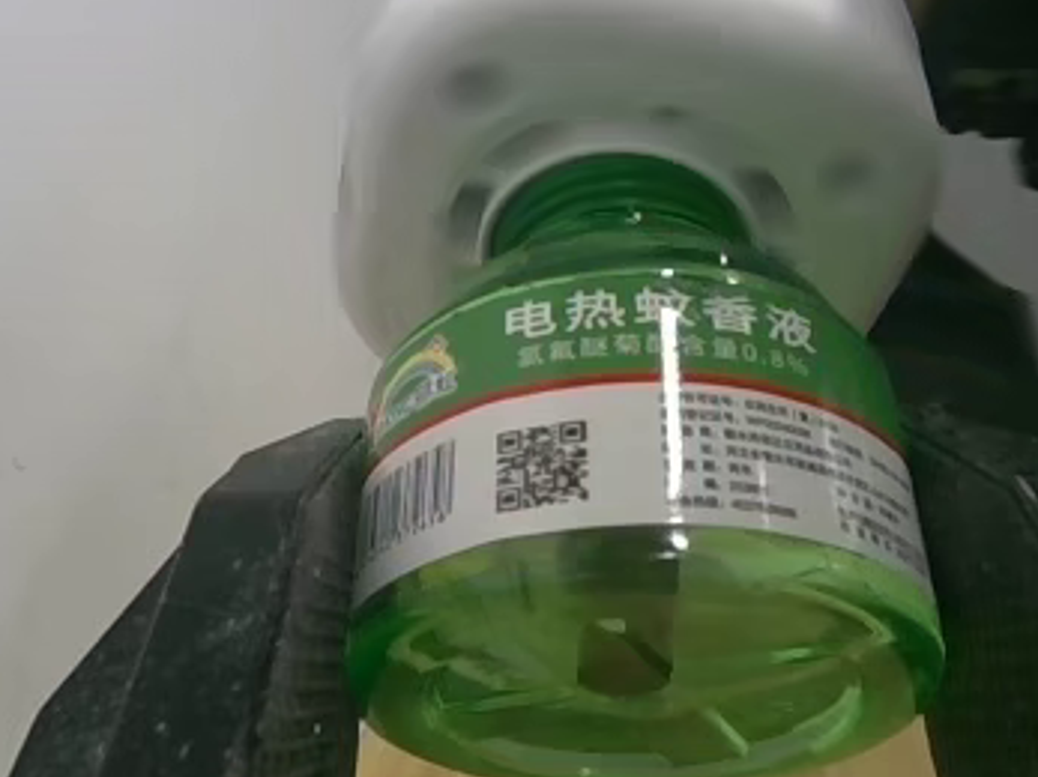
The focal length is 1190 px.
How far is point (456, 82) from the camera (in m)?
0.092
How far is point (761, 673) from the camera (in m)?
0.079
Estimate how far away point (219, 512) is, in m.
0.077
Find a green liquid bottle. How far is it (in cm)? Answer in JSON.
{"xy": [644, 572], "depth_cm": 6.9}
